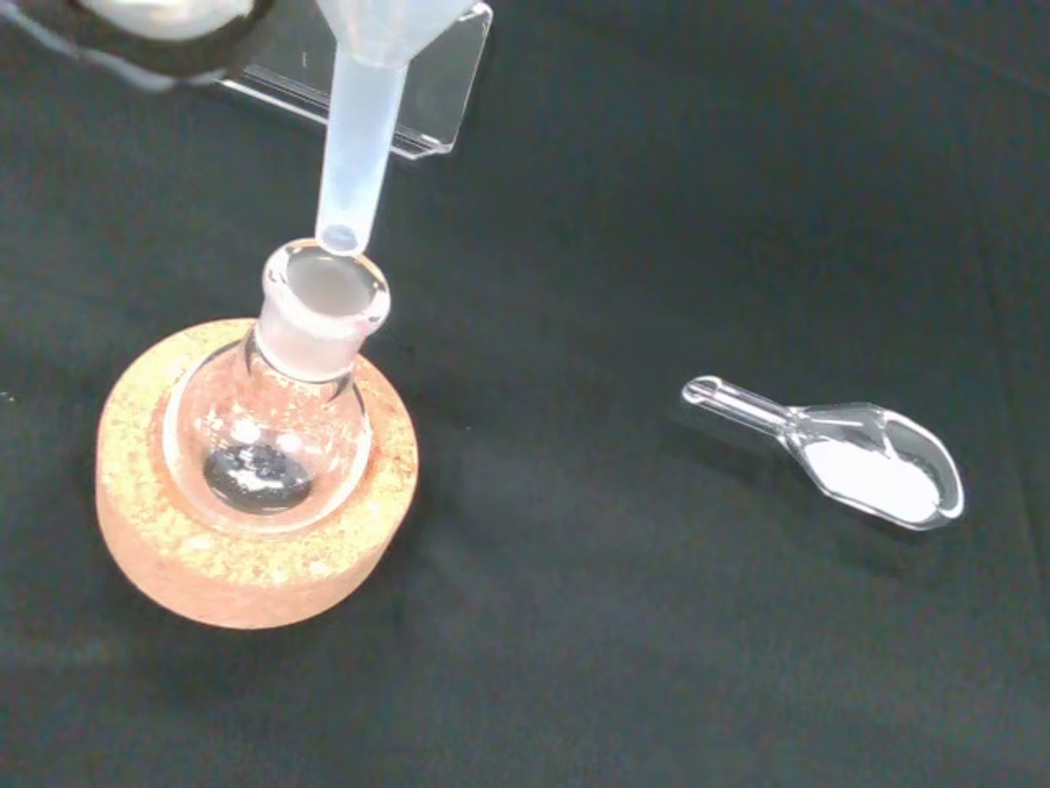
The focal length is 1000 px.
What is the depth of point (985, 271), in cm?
47.0
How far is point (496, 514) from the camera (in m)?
0.30
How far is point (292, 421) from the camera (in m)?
0.24
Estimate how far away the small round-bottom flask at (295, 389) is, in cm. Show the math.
Physical size ≈ 4.3 cm
Edge pixels: (186, 374), (360, 398)
Size in pixels = sqrt((360 - 186)^2 + (398 - 374)^2) = 176 px
Distance = focal length * physical size / size in pixels = 1000 * 4.3 / 176 = 24.4 cm
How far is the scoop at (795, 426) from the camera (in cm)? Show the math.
Physical size ≈ 11.0 cm
Edge pixels: (690, 381), (963, 498)
Size in pixels = sqrt((963 - 690)^2 + (498 - 381)^2) = 297 px
Distance = focal length * physical size / size in pixels = 1000 * 11.0 / 297 = 37.0 cm
